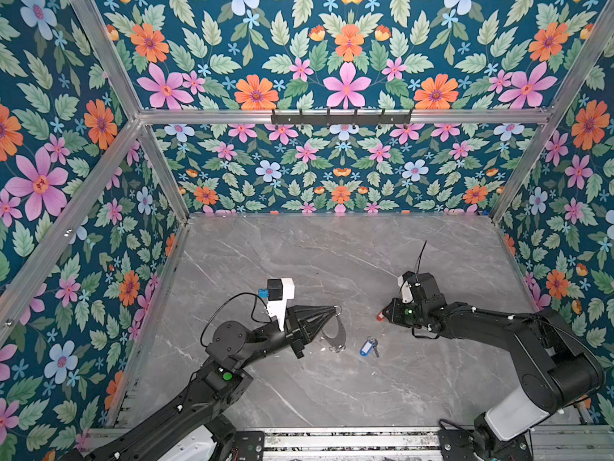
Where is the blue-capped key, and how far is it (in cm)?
(367, 345), 91.5 cm
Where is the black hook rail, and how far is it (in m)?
(302, 119), 0.935 m
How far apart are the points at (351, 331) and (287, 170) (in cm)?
57.3
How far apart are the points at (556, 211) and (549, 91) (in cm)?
33.8
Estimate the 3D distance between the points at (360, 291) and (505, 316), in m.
0.502
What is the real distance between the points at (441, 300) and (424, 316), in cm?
6.2
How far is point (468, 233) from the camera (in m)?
1.177
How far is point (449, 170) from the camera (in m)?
1.123
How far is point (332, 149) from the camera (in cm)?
106.2
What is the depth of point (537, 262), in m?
1.051
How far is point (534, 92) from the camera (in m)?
0.910
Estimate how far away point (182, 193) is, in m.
1.193
